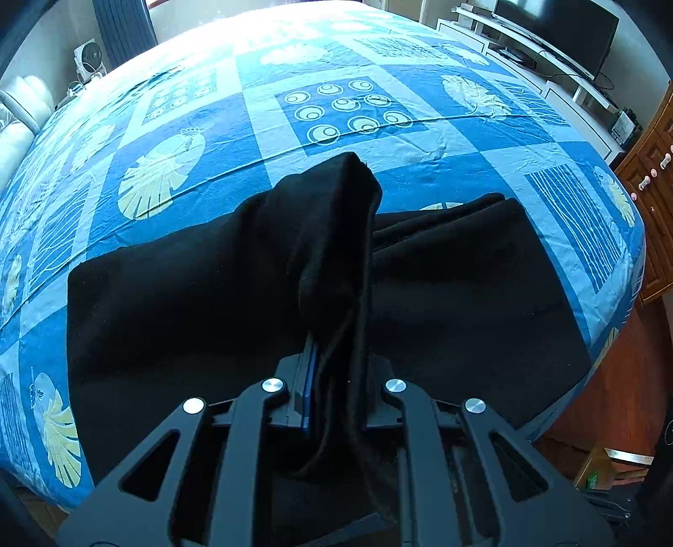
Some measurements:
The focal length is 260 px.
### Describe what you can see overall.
A piece of black fabric, partly bunched up between dark gripper jaws, lies on a bed with a blue sheet patterned with shells and fish. Behind the bed on the right, a flat screen stands on a white unit, with a brown wooden cabinet nearby. A dark blue curtain and a pale padded piece of furniture are on the left.

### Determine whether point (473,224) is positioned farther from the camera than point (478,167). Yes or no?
no

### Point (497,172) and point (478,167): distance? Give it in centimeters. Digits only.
2.3

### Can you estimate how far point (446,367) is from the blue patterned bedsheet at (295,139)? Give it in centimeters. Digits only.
22.5

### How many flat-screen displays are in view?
Just one.

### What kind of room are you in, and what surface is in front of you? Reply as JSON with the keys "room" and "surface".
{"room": "bedroom", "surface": "bed"}

